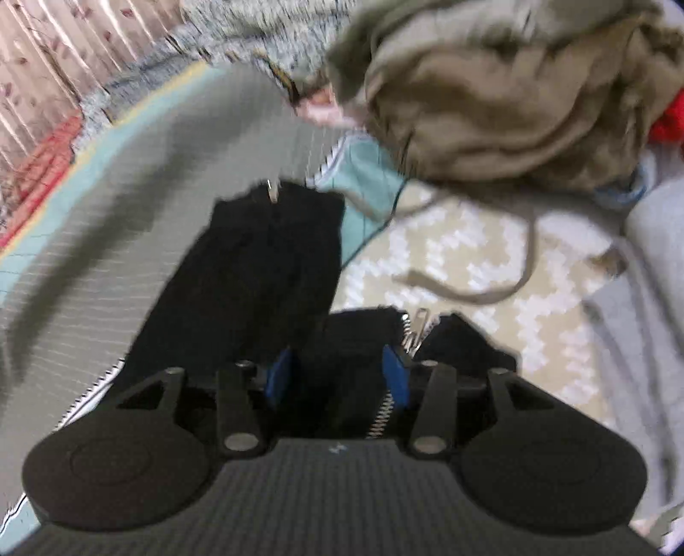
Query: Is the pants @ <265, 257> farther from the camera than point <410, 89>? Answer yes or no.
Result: Yes.
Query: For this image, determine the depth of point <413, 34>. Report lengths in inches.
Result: About 6.8 in.
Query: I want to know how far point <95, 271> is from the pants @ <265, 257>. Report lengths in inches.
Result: About 9.8 in.
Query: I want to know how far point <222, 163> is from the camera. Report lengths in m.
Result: About 0.355 m.
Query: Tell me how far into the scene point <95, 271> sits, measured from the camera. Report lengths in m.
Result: About 0.317 m.
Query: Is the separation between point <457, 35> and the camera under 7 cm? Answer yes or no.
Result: No.
